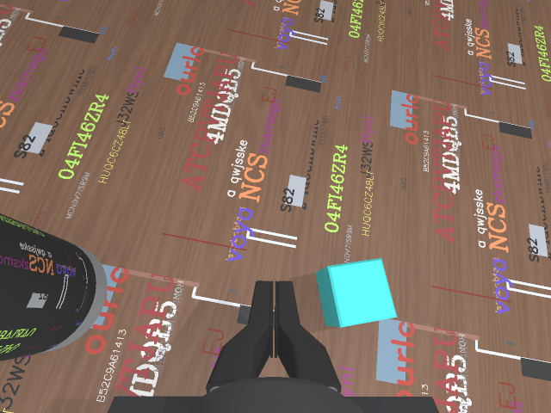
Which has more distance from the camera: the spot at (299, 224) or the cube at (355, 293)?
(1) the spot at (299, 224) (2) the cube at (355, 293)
(1) the spot at (299, 224)
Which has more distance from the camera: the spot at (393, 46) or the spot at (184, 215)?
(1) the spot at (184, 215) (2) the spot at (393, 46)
(2) the spot at (393, 46)
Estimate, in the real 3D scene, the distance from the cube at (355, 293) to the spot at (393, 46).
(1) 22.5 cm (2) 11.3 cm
(1) 22.5 cm
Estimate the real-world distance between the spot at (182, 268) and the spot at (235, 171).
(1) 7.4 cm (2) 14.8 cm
(1) 7.4 cm
